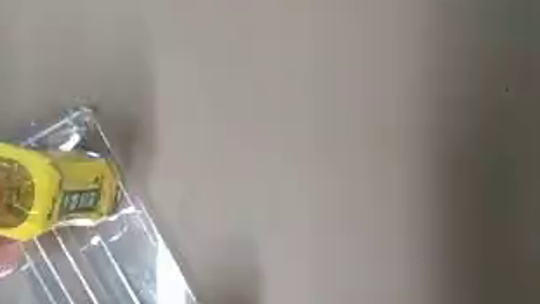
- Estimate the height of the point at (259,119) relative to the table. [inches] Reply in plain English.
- It's 0.0 inches up.
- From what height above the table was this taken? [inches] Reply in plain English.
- It's 24.4 inches up.
